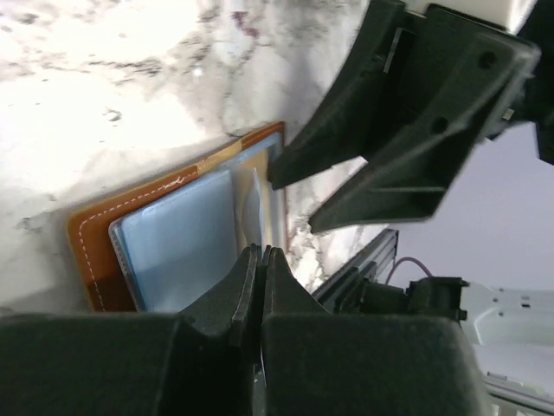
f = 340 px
**Give me the range from the camera to pixel (311,107). Use a full sentence.**
In camera coordinates, pixel (311,107) has a depth of 280 millimeters.

**Tell me the distance between the camera and pixel (142,95). Use a full sentence.**
In this image, the depth of pixel (142,95) is roughly 136 millimeters.

**From this vantage point, how far off is pixel (529,102)? Use a full sentence.**
The depth of pixel (529,102) is 218 millimeters.

**Please tell me the depth of pixel (485,373) as seen from the camera. Use a full sentence.**
In this image, the depth of pixel (485,373) is roughly 717 millimeters.

**Checking: how far is pixel (142,95) from pixel (283,235)? Use a full sentence.**
From pixel (142,95) to pixel (283,235) it is 156 millimeters.

